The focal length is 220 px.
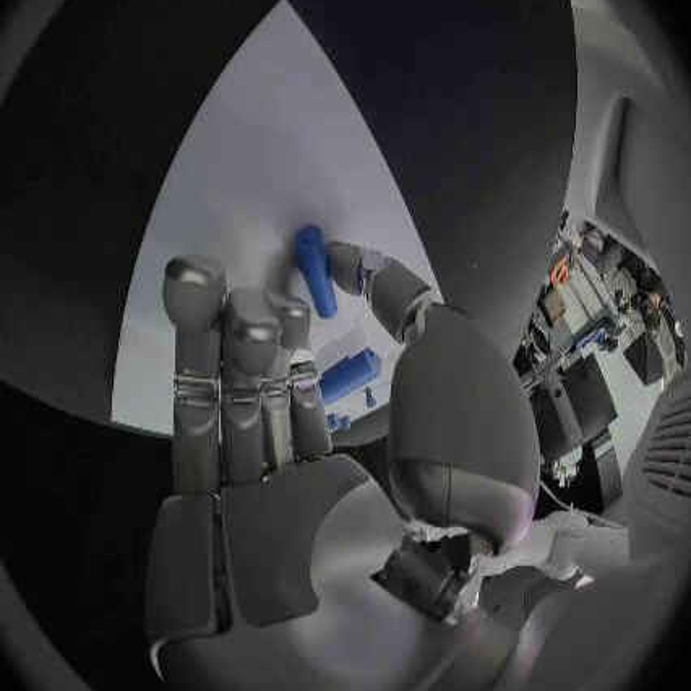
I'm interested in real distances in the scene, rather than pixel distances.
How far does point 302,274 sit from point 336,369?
3.07 inches

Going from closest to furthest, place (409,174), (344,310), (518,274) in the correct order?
(409,174), (344,310), (518,274)

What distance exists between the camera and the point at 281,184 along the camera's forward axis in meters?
0.083

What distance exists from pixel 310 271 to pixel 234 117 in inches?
2.69

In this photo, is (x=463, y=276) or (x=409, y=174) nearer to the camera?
(x=409, y=174)

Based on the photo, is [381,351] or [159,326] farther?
[381,351]

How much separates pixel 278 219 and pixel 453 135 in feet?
0.315

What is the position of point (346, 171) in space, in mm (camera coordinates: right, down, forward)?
(1, -63, 87)

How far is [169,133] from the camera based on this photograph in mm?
52

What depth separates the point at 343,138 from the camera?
0.076 metres

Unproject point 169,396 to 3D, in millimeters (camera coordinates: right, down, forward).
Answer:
(-183, 46, 180)

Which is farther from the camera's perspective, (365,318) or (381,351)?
(381,351)

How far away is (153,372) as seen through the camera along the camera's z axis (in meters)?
0.144

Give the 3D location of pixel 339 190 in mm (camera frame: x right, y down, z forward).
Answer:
(-2, -59, 93)

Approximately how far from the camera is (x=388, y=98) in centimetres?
6.7

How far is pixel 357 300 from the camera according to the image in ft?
0.508

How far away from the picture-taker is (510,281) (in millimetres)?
206

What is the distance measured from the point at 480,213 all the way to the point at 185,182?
0.573ft

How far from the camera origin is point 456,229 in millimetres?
132

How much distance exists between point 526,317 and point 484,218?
28.8 centimetres

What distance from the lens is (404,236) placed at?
0.124 meters

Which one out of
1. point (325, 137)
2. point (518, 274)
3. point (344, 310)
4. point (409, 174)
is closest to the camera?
point (325, 137)

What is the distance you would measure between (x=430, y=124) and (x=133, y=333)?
209 mm
